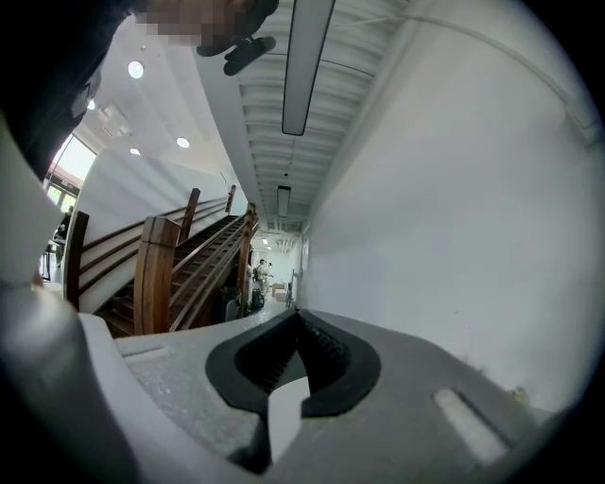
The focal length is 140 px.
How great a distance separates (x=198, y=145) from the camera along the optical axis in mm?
2029

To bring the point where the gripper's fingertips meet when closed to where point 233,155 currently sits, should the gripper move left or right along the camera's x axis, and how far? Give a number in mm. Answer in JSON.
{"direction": "left", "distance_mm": 789}

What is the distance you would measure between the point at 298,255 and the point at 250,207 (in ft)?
5.498

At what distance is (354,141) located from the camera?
1.113m

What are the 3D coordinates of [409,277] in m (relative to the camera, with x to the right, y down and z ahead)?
(0.470, 0.162, 0.497)

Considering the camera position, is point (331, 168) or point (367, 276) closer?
point (367, 276)

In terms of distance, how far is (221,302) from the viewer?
174.7 centimetres

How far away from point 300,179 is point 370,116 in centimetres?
151.2

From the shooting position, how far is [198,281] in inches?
65.17

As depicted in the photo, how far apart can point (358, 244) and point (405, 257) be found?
441 millimetres

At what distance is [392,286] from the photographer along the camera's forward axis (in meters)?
0.589

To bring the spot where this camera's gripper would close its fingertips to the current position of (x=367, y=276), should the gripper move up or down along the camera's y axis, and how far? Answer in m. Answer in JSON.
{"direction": "down", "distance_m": 0.183}

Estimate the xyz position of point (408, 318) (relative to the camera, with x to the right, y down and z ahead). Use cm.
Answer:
(45.7, 32.7, 45.3)

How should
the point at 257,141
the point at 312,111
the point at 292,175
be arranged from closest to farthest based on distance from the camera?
the point at 312,111
the point at 257,141
the point at 292,175

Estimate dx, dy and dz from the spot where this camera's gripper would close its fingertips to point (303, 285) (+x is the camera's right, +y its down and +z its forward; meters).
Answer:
(0.126, 0.939, 2.800)

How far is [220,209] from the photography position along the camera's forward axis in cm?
393.0

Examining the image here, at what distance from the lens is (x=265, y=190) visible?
8.702ft

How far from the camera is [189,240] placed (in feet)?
9.033

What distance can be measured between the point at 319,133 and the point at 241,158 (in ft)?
3.241

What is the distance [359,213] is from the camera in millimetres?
1004

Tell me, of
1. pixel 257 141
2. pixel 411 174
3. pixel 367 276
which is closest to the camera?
pixel 411 174

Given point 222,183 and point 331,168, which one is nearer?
point 331,168

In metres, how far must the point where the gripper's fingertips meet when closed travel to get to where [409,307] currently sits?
0.633

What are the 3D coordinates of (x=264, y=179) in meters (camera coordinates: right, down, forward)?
(-0.586, -1.035, 2.300)

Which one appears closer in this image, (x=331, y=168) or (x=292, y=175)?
(x=331, y=168)

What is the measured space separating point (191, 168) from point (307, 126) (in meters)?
2.806

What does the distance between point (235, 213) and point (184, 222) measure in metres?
1.644
